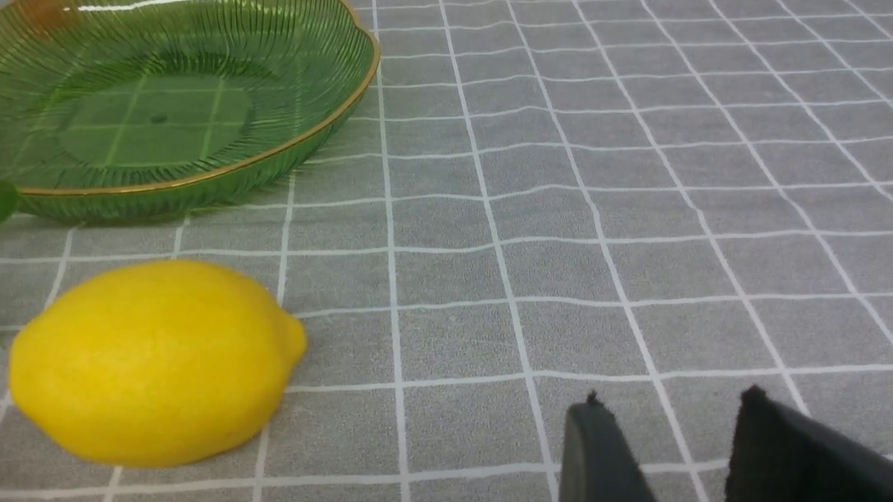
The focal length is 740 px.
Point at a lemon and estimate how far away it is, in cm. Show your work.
Location: (155, 360)
Edges: (11, 391), (305, 338)
Span in pixels = sqrt((305 - 11)^2 + (391 - 338)^2) = 299 px
Actual span ≈ 9.0 cm
Distance from the camera = focal length * actual span / span in pixels = 740 * 9.0 / 299 = 22.3 cm
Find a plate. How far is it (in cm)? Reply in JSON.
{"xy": [140, 94], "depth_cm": 43.9}
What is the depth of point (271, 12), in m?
0.45
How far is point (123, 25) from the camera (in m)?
0.47
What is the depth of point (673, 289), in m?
0.30
